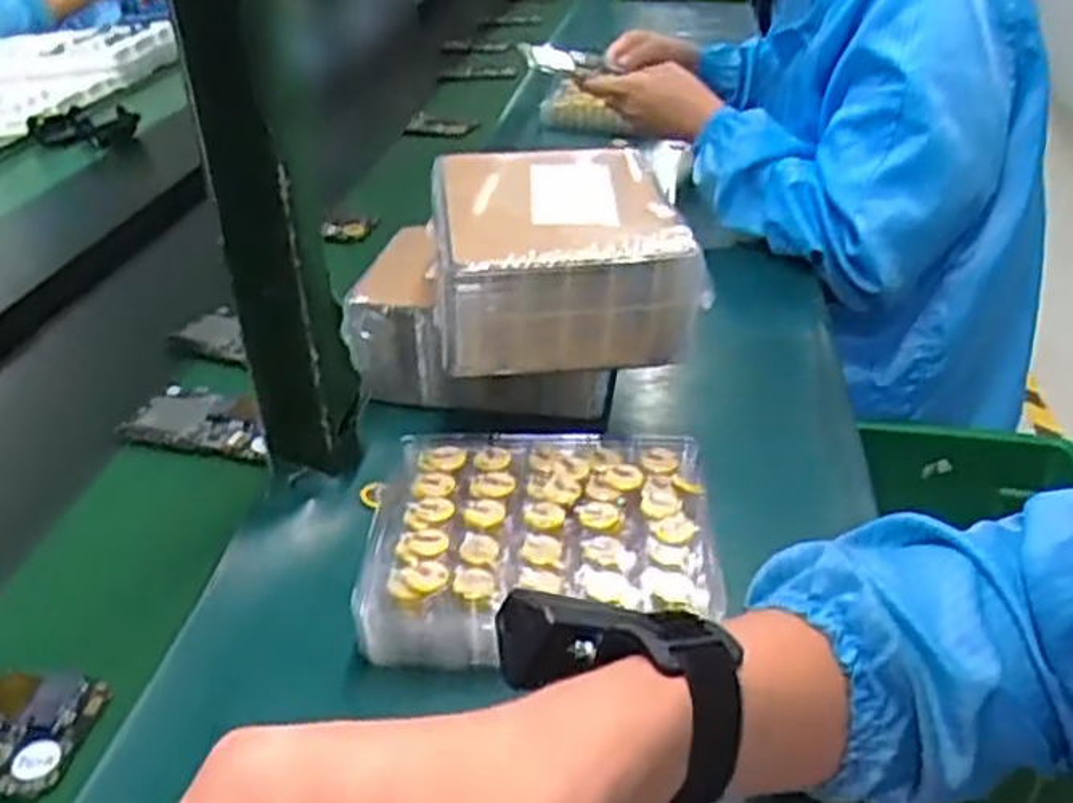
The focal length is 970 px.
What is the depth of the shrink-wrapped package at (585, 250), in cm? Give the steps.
Opposite edges: (438, 262), (705, 262)
True span ≈ 16.3 cm
Span in the image = 705 − 438 = 267 px
Depth = focal length × true span / span in the image = 970 × 16.3 / 267 = 59.2 cm
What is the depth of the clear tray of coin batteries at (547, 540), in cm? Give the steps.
Opposite edges: (353, 586), (724, 586)
True span ≈ 19.4 cm
Span in the image = 724 − 353 = 371 px
Depth = focal length × true span / span in the image = 970 × 19.4 / 371 = 50.7 cm
